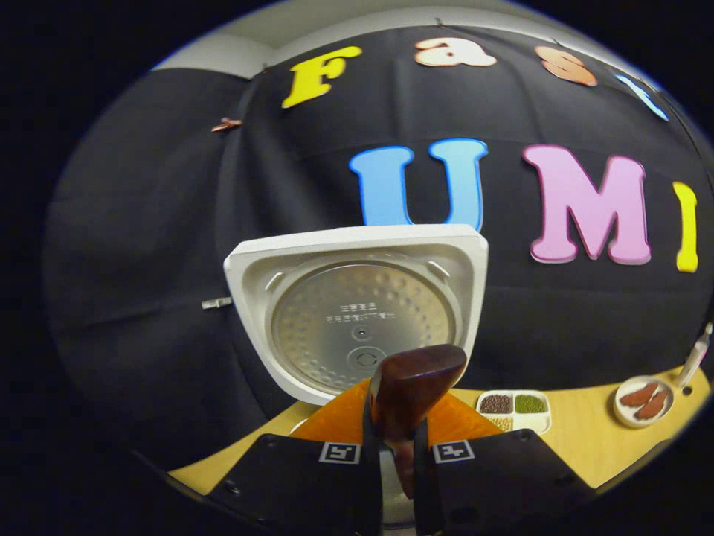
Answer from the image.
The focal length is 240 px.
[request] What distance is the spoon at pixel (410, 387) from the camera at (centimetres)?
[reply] About 6.8 centimetres from the camera.
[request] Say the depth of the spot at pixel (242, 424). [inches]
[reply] The spot at pixel (242, 424) sits about 24.6 inches away.
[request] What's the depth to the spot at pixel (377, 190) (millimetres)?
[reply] About 520 millimetres.
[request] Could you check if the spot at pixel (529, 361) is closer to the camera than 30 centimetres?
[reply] No.
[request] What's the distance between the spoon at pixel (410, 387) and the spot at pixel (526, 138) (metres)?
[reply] Somewhere around 0.600 metres.
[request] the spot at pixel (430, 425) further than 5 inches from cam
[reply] No.
